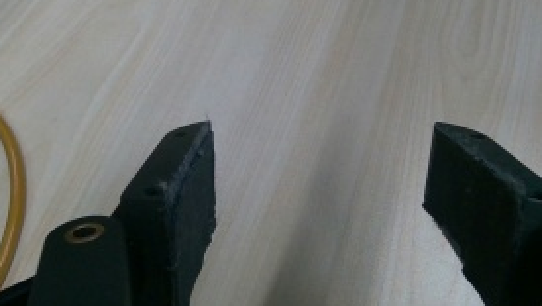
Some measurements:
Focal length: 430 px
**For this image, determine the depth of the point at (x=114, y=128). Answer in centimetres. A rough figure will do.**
The point at (x=114, y=128) sits about 19 cm away.

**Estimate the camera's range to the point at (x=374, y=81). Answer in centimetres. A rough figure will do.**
Around 20 cm.

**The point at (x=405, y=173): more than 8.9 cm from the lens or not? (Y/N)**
Y

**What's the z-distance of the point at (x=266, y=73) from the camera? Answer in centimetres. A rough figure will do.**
It's 20 cm away.

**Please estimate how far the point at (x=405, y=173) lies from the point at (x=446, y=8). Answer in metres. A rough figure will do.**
Roughly 0.10 m.

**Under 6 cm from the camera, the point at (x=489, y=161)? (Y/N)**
N

